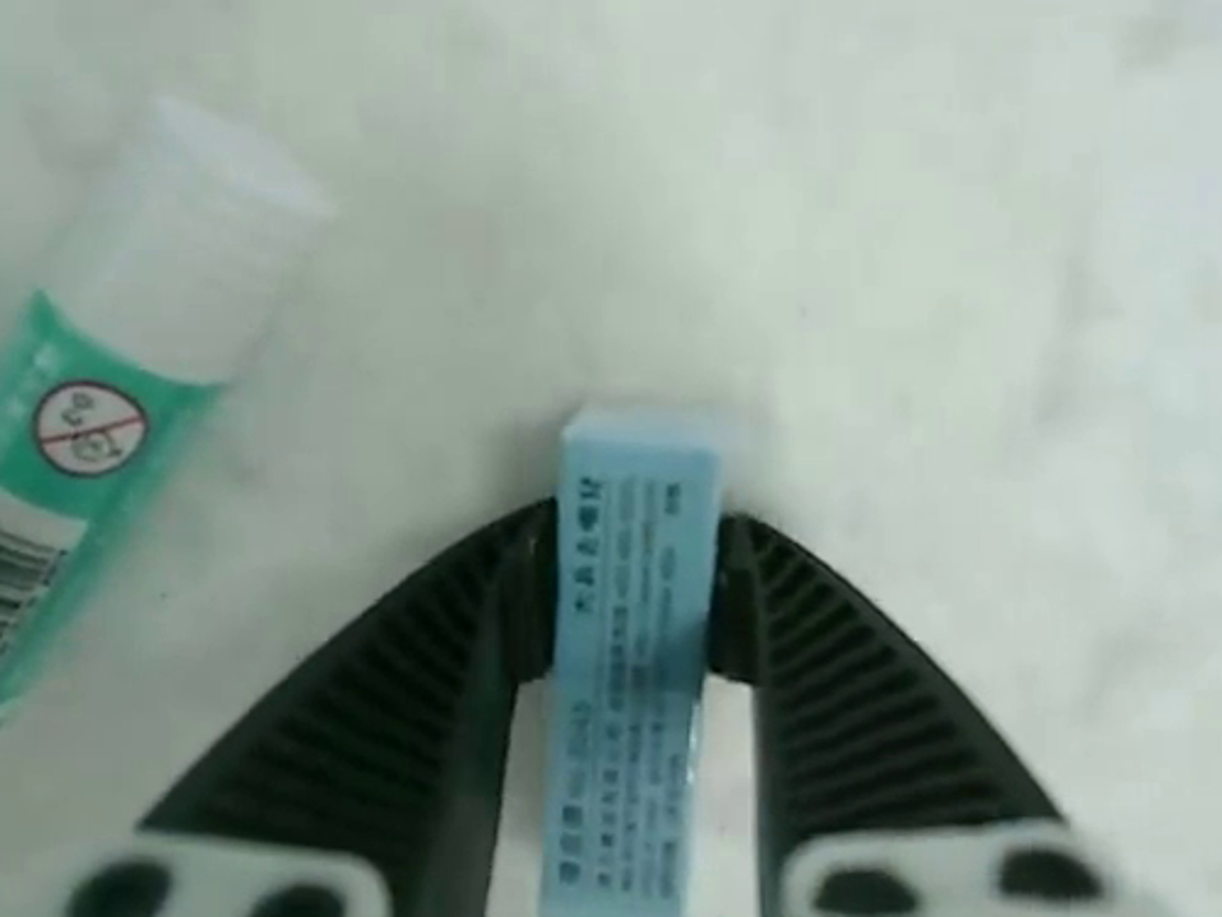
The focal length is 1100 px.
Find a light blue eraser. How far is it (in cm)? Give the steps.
Pixel: (629, 688)
Edges: (555, 681), (701, 689)
Span in pixels = sqrt((701 - 555)**2 + (689 - 681)**2) = 146 px
Real span ~ 1.6 cm
Distance from the camera = focal length * real span / span in pixels = 1100 * 1.6 / 146 = 12.1 cm
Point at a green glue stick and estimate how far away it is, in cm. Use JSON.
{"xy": [57, 468], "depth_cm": 10.2}
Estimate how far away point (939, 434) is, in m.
0.118
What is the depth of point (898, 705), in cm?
9.5
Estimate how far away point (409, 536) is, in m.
0.122
